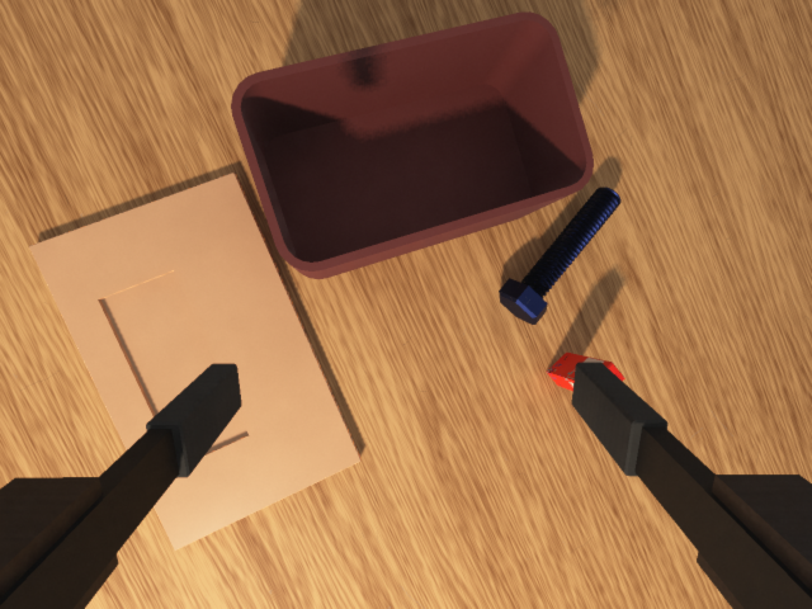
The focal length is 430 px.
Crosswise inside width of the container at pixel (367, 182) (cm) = 9.4
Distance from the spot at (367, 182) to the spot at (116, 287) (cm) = 17.1
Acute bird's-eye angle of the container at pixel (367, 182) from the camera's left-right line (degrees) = 18
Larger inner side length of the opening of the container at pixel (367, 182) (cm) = 17.3
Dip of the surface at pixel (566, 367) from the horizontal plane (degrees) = 90
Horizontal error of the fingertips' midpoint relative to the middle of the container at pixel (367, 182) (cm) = 11.6
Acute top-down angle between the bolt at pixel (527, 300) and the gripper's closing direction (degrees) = 49
